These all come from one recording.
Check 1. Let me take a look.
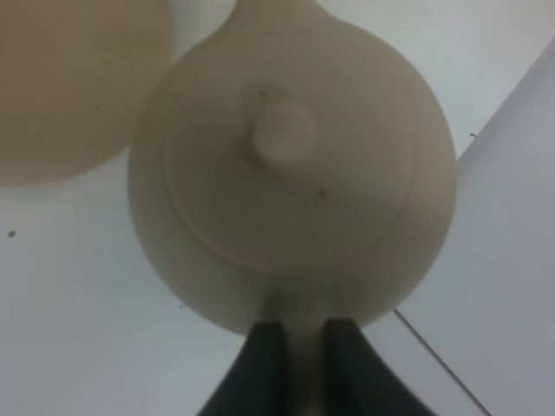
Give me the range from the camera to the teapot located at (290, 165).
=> 6.7 inches
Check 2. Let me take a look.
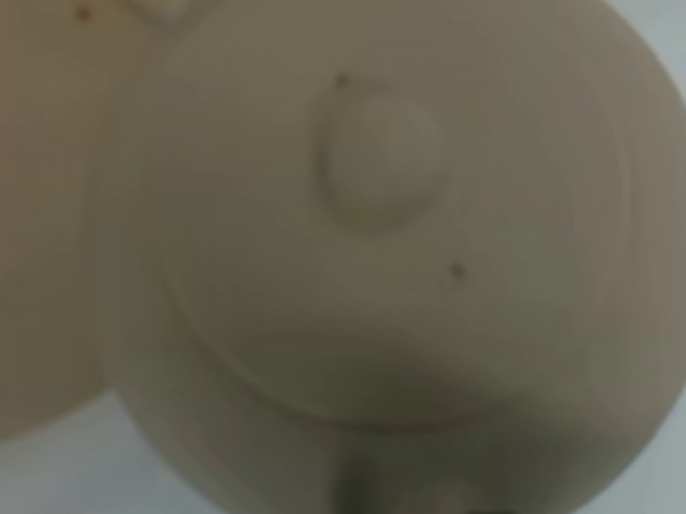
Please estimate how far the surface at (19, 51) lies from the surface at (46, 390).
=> 3.1 inches
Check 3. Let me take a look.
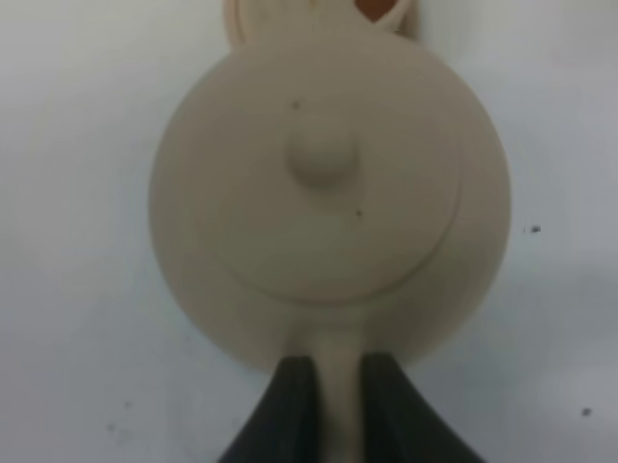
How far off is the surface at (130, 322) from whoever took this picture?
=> 8.2 inches
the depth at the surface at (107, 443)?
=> 8.1 inches
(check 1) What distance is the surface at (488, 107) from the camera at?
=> 17.0 inches
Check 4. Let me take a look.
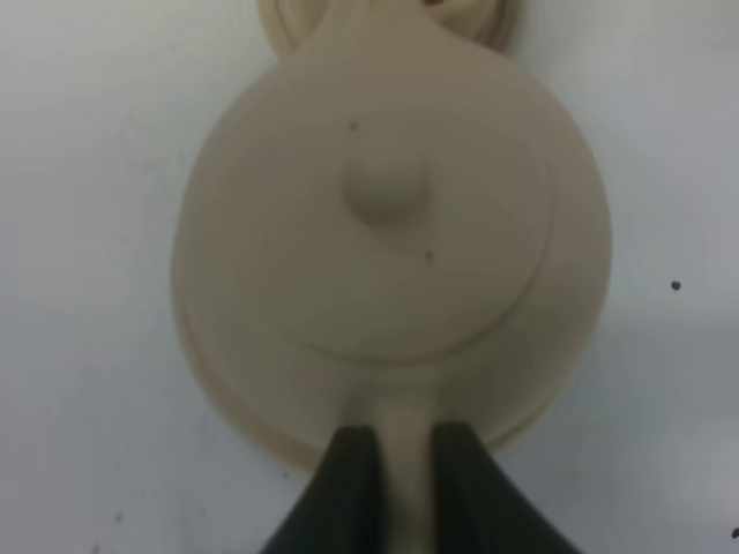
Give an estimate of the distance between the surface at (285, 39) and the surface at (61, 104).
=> 2.4 inches
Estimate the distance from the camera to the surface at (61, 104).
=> 7.4 inches
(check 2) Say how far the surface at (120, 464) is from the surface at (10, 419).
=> 1.5 inches
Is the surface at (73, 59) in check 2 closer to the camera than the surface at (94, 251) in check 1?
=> yes
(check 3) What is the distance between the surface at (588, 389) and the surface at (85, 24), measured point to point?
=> 9.1 inches
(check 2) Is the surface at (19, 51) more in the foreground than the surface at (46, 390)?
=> yes
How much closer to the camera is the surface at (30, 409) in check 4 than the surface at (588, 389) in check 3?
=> 1.6 inches
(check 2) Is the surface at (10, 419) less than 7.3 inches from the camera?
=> no
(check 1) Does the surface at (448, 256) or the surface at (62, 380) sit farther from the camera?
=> the surface at (448, 256)
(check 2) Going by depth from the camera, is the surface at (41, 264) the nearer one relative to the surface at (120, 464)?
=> yes
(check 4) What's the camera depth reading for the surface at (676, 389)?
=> 7.9 inches
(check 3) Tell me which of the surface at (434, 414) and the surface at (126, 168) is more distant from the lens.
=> the surface at (126, 168)
